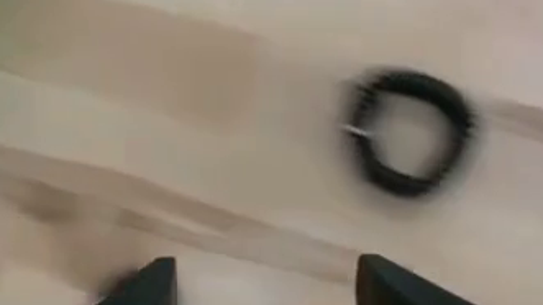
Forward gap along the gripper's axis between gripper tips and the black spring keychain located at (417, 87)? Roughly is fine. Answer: Approx. 5 in.
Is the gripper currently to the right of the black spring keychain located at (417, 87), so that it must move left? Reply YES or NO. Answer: NO.
